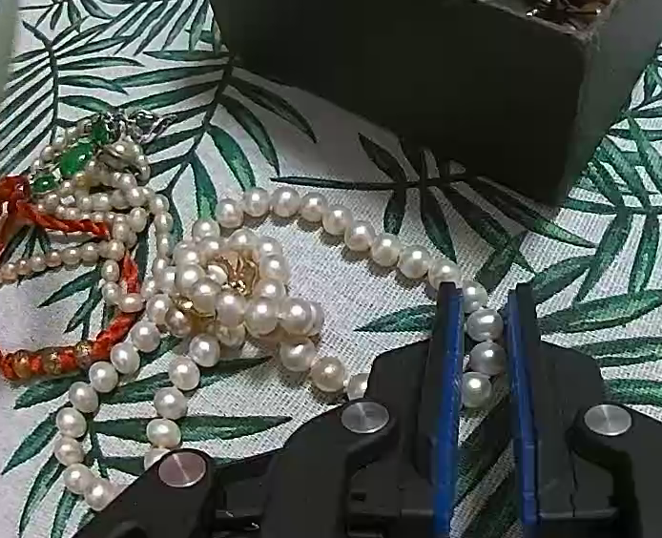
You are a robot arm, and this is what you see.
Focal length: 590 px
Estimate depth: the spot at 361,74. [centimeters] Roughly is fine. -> 15 cm
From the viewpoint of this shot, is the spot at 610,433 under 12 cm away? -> yes
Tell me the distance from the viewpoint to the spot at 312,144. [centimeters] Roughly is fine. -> 17 cm
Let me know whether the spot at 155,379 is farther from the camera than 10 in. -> no
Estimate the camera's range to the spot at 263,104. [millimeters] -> 178 mm
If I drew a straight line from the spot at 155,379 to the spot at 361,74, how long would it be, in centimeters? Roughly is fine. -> 9 cm
